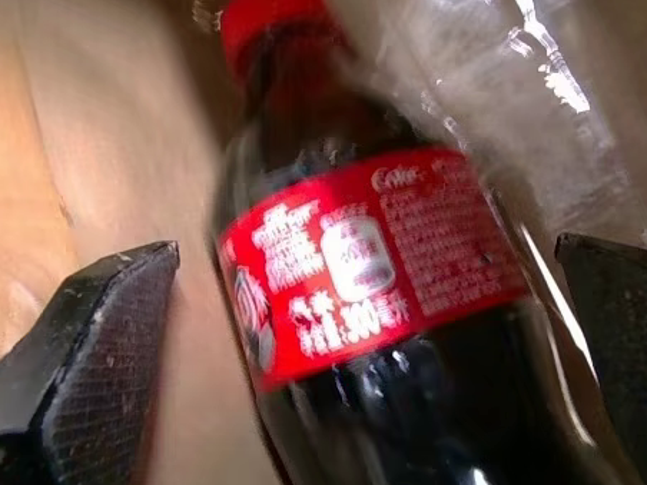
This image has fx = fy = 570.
Kindly provide the distance between the cola bottle @ <360, 294> and the point at <453, 76>. Measure in centimetres. 8.6 centimeters.
Now find how far the point at <60, 465> is from the point at <258, 278>. Measure in centimetres. 4.8 centimeters.
What distance is the point at <601, 332> from the camera at? Measure in centimetres. 9.3 centimeters.
